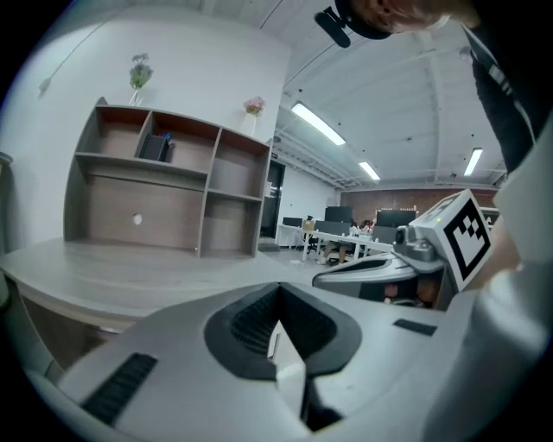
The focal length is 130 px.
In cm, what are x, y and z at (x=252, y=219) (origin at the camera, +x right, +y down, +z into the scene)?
(-8.3, -0.7, 43.5)

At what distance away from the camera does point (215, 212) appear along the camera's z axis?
0.391 metres

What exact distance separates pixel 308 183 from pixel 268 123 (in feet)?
8.807

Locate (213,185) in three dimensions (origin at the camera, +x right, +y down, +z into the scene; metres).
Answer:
(-0.199, -0.115, 0.378)

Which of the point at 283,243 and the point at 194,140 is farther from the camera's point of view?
the point at 283,243

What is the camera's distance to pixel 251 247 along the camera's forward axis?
1.389 ft

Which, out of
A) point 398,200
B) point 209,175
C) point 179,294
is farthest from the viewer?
point 398,200

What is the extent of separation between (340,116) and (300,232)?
2.324 meters

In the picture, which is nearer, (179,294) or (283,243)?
(179,294)

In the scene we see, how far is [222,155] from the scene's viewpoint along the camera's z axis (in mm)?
382

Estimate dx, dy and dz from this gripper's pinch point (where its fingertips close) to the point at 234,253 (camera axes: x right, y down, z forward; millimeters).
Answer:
(-145, 48, 289)

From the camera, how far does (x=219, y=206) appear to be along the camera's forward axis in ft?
1.303

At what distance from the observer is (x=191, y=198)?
348mm

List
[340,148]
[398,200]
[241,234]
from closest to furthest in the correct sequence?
[241,234]
[340,148]
[398,200]

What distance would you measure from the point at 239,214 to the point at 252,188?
103 mm

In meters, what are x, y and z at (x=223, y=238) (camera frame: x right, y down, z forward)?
(-0.179, 0.056, 0.412)

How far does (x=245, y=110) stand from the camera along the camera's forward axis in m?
0.412

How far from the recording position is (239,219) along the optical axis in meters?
0.438

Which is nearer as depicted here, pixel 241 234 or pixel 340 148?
pixel 241 234

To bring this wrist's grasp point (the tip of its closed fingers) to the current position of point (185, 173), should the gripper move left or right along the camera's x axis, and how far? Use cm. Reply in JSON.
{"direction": "left", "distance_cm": 24.9}

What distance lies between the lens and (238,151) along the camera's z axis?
0.409 m

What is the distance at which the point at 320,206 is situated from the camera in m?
3.246

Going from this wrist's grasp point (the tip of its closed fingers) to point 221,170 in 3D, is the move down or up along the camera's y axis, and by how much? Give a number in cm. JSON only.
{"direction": "up", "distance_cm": 21.9}

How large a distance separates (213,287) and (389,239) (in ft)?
4.814

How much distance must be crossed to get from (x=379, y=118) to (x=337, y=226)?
4.683 feet

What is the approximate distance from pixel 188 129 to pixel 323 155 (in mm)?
2293

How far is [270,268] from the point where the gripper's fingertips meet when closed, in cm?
22.4
